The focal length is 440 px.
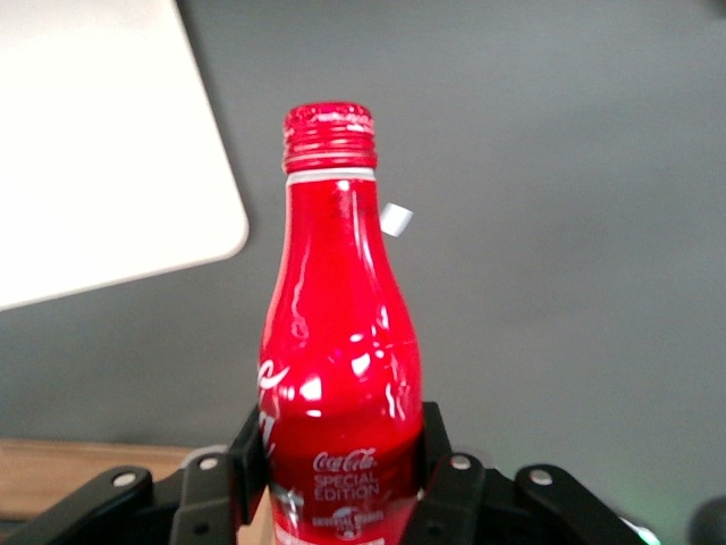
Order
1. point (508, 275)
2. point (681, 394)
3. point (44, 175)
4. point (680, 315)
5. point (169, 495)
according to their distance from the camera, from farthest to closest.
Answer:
point (681, 394) → point (680, 315) → point (508, 275) → point (44, 175) → point (169, 495)

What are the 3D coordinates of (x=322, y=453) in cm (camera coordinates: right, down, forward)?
(-1.2, 4.6, 11.1)

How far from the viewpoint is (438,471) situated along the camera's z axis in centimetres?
10.4

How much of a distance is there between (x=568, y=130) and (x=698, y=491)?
1.844ft

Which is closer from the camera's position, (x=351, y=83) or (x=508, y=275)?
(x=351, y=83)

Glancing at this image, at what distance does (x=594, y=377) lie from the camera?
52.6 centimetres

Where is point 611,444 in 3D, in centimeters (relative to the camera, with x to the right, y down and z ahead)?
(32.0, 22.5, 56.8)

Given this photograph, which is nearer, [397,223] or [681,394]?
[397,223]

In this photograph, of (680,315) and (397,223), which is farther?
(680,315)

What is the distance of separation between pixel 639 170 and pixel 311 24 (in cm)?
34.7

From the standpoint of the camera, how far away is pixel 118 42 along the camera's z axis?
35.4 cm

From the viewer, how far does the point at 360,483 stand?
4.42 inches

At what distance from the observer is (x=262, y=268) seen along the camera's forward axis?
0.435m

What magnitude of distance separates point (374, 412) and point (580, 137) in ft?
1.330

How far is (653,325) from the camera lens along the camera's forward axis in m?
0.508

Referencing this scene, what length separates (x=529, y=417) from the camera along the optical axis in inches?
21.14

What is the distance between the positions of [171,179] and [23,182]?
12.8 centimetres

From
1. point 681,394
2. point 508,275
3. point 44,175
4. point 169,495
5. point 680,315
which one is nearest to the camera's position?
point 169,495

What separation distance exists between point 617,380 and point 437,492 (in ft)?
1.746

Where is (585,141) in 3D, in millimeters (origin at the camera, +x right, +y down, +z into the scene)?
(212, -128, 422)

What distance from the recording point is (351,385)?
0.111 meters

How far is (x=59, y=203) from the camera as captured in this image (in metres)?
0.393

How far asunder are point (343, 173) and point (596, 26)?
393 millimetres
